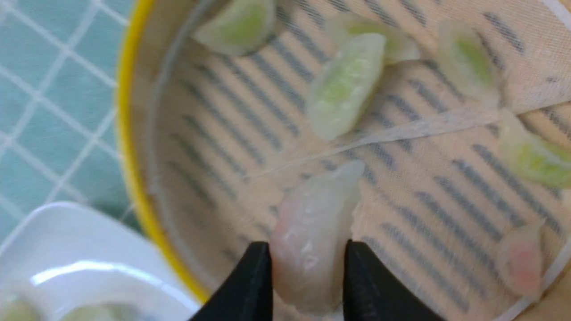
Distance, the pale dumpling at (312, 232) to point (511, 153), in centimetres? approx 14.6 cm
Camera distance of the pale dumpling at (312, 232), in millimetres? Depth: 110 mm.
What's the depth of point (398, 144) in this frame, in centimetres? Somewhere near 22.1 cm.
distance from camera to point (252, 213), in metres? 0.226 m or so.
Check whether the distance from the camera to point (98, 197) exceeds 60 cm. no
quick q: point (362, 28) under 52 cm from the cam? yes
